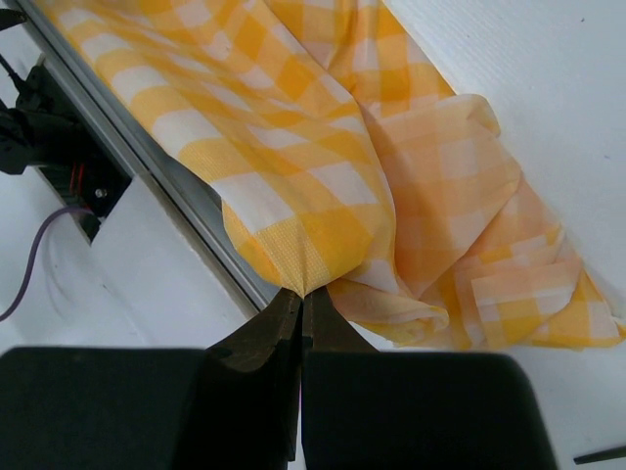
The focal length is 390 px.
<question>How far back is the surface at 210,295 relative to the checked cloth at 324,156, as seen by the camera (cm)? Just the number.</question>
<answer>21.4</answer>
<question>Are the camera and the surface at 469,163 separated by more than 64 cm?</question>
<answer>no</answer>
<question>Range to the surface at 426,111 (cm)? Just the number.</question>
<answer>29.0</answer>
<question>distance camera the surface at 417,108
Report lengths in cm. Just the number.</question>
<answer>30.0</answer>
